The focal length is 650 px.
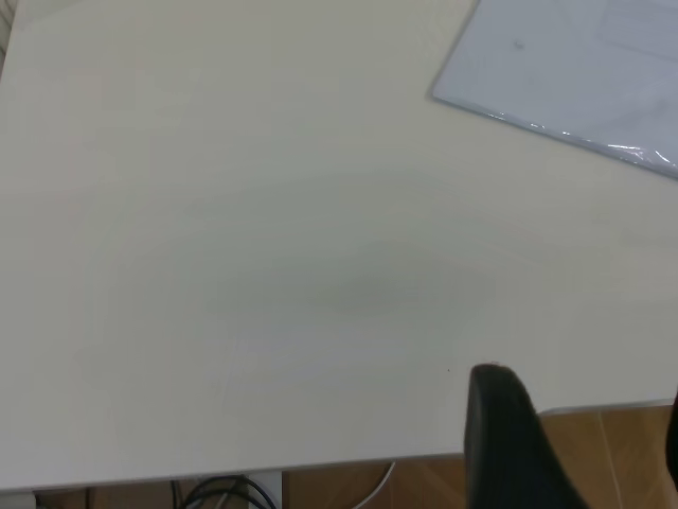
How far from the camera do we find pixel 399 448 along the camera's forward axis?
444 millimetres

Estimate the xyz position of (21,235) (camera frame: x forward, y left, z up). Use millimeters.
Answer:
(534, 264, 21)

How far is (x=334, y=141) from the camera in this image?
1.833 feet

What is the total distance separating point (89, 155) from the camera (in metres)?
0.565

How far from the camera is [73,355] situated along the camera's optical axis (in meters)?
0.486

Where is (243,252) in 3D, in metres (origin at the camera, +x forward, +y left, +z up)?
(0.517, 0.082, 0.007)

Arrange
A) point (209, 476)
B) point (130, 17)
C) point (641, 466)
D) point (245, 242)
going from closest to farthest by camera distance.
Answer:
point (209, 476), point (245, 242), point (130, 17), point (641, 466)

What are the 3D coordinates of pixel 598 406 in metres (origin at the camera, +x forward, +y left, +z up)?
(0.452, -0.174, -0.100)

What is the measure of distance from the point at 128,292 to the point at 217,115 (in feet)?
0.585

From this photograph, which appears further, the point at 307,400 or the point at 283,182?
the point at 283,182

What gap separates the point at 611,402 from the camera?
0.452 metres

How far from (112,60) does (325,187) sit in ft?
0.808

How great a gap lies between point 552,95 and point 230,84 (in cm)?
28.5

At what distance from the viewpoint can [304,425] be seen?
1.488 ft

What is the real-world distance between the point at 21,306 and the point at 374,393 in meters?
0.280

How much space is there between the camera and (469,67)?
23.03 inches

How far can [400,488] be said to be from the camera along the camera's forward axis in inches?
47.43

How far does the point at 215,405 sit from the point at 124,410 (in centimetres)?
6.5

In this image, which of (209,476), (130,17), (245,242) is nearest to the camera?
(209,476)

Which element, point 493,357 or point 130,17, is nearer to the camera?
point 493,357

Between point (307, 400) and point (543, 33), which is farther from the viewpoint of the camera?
point (543, 33)

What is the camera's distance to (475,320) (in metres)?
0.483

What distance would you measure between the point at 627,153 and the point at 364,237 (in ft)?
0.749
